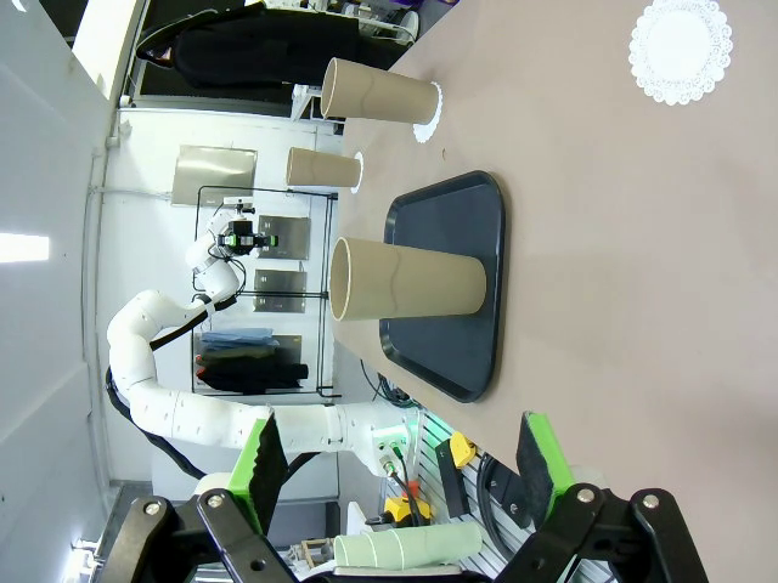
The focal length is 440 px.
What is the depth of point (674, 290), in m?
0.259
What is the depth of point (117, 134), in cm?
359.9
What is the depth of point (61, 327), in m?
2.932
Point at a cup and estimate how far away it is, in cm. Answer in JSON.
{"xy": [379, 279], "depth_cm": 42.2}
